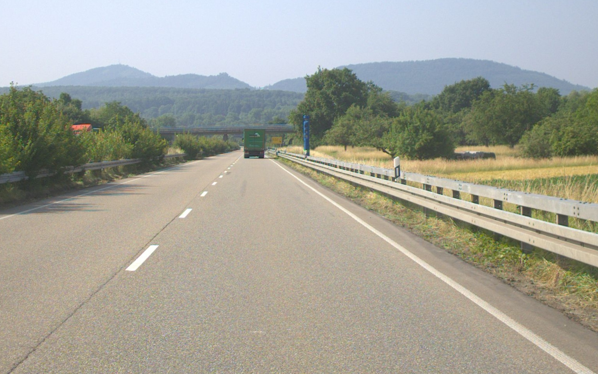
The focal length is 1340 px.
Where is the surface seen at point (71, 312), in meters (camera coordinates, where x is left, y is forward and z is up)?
(2.08, 12.20, -1.14)

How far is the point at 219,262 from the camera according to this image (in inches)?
700

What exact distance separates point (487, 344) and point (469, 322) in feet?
4.67

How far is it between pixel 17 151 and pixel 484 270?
62.7 feet

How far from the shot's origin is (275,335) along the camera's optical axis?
10899mm

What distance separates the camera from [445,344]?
10.6 m

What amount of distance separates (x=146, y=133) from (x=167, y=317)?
222 feet

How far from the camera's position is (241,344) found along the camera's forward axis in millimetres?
10440

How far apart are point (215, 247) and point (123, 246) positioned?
1.41m

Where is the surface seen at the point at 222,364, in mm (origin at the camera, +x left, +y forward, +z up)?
(538, 9478, -1245)

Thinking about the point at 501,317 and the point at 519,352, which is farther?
the point at 501,317

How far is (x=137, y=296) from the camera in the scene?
13569 mm

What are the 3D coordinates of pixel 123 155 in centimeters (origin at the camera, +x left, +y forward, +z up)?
(913, 6933, 161)

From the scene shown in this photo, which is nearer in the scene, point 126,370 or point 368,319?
point 126,370

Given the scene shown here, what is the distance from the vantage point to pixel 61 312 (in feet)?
39.9

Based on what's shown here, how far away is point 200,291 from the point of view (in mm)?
14166

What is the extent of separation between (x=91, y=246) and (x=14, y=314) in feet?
26.5

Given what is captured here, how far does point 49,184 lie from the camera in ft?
142

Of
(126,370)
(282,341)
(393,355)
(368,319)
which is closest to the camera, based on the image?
(126,370)

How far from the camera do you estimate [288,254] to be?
62.4ft

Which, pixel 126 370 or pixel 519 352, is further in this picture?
pixel 519 352

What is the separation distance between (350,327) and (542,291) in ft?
14.9

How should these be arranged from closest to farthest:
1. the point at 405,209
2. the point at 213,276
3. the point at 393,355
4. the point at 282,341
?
the point at 393,355, the point at 282,341, the point at 213,276, the point at 405,209
